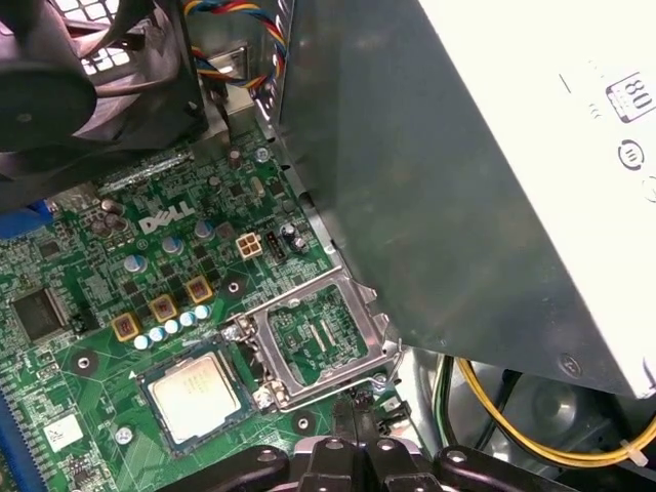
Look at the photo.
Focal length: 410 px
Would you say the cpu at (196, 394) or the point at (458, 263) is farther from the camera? Probably the cpu at (196, 394).
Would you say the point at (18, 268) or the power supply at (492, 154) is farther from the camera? Probably the point at (18, 268).
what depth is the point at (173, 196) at Maybe 20.4 cm.
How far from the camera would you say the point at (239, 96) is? Close to 18.8 cm.
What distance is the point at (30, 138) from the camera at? About 11.3 cm.
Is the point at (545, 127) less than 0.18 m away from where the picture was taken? yep
